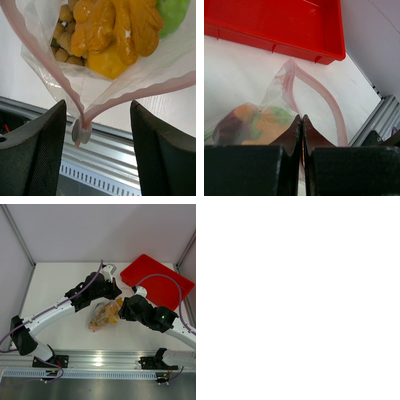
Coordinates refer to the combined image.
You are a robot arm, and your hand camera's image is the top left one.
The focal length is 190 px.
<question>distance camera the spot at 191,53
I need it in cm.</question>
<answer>~32.1 cm</answer>
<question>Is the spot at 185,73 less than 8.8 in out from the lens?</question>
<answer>no</answer>
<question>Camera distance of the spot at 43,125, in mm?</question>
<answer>~97 mm</answer>
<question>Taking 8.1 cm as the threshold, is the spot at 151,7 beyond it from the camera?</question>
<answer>yes</answer>
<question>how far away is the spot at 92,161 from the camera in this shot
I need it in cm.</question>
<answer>~43.0 cm</answer>
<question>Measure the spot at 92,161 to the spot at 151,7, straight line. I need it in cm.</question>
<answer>~34.2 cm</answer>
